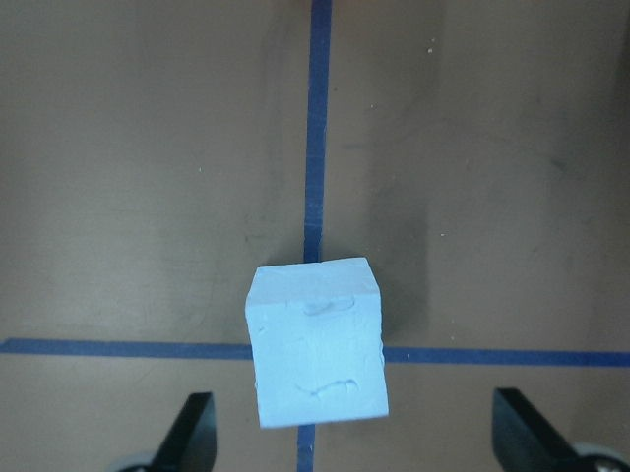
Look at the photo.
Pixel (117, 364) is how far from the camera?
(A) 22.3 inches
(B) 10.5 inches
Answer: (B) 10.5 inches
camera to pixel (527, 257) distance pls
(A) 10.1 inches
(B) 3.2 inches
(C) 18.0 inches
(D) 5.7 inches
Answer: (A) 10.1 inches
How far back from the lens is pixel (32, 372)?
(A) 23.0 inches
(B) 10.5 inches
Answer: (B) 10.5 inches
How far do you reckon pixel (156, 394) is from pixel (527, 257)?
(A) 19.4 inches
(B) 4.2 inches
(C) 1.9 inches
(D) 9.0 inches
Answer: (D) 9.0 inches
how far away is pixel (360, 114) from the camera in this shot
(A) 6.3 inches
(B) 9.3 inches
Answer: (B) 9.3 inches
